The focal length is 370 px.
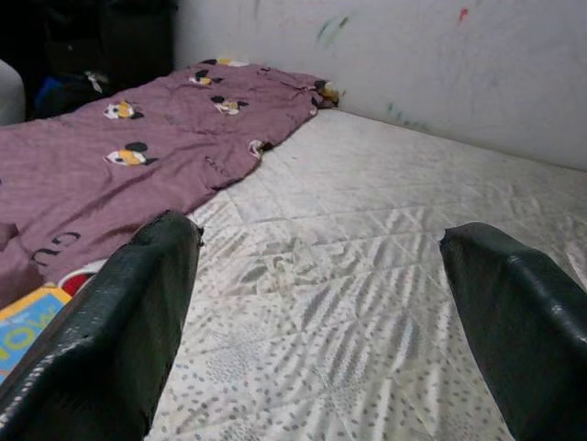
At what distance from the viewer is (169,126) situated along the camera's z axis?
1087mm

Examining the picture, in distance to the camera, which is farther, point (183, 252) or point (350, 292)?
point (350, 292)

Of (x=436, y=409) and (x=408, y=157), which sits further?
(x=408, y=157)

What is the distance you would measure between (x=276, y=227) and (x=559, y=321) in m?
0.723

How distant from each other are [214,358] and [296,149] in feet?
2.378

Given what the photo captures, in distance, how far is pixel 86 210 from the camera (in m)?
0.713

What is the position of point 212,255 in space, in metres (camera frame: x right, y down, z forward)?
(-0.146, 0.067, 0.685)

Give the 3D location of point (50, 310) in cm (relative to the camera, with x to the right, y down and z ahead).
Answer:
(-34.0, 12.8, 52.9)

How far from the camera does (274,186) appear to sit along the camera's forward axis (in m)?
0.915

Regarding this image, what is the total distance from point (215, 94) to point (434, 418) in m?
1.190

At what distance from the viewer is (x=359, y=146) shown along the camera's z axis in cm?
118.3

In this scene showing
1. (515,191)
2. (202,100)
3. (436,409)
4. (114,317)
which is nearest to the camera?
(114,317)

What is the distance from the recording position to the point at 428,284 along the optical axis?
2.251 ft

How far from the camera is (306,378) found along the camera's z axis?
501 mm

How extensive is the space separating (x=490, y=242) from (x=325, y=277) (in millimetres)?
596

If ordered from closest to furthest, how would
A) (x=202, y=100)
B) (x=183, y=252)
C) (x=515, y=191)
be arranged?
(x=183, y=252), (x=515, y=191), (x=202, y=100)

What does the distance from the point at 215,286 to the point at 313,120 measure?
856mm

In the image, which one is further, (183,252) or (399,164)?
(399,164)

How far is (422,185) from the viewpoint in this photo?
39.96 inches

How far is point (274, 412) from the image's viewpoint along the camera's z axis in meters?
0.460

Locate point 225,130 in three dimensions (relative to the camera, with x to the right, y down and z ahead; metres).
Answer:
(-0.199, -0.261, 1.112)

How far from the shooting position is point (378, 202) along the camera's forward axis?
90.8 centimetres

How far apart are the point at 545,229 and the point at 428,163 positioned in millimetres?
363
